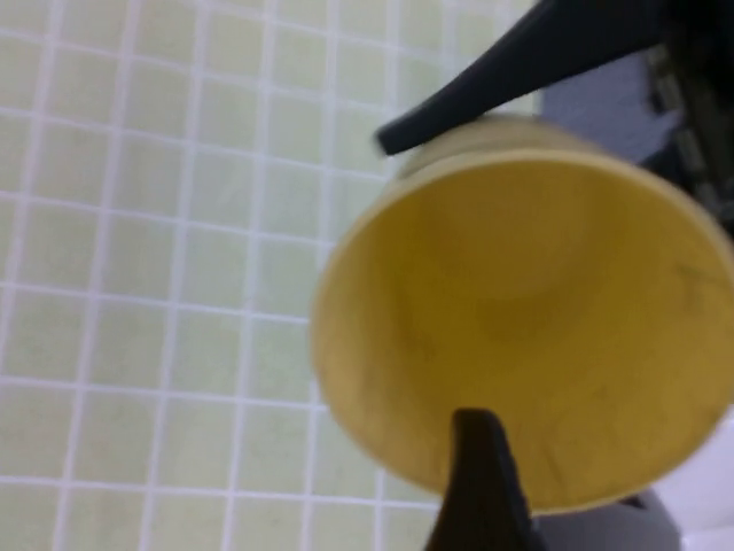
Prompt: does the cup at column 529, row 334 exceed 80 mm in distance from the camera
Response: yes

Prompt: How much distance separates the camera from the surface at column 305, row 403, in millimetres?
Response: Somewhere near 391 mm.

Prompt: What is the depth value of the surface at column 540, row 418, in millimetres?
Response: It's roughly 164 mm from the lens.

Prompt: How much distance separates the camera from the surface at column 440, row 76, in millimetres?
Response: That's 483 mm.

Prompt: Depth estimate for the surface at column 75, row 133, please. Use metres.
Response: Maybe 0.398 m.

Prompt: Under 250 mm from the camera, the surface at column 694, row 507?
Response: no

